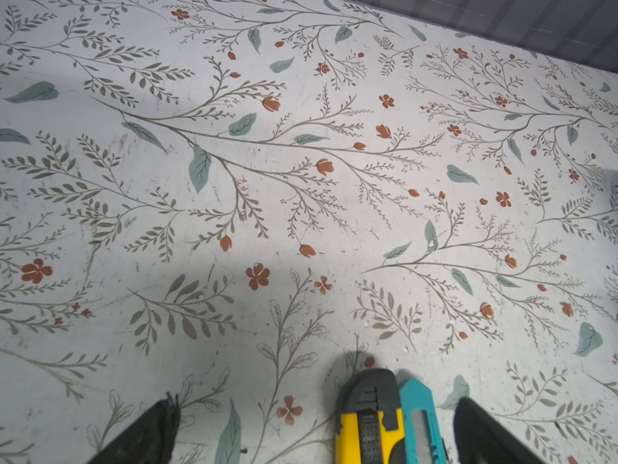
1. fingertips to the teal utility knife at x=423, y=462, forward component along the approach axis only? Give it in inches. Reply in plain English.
The fingertips would draw even with the teal utility knife at x=423, y=462 after a forward move of 1.5 in.
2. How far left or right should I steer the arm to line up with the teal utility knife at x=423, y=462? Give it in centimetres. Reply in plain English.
The horizontal offset in the image from the tool tip to the teal utility knife at x=423, y=462 is 6.8 cm to the right.
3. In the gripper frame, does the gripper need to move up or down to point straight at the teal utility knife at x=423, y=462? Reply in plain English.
To aim directly at the teal utility knife at x=423, y=462, the end effector must shift, in its own frame, down.
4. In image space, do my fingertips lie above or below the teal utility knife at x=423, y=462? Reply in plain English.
The fingertips appear above the teal utility knife at x=423, y=462 in the shot.
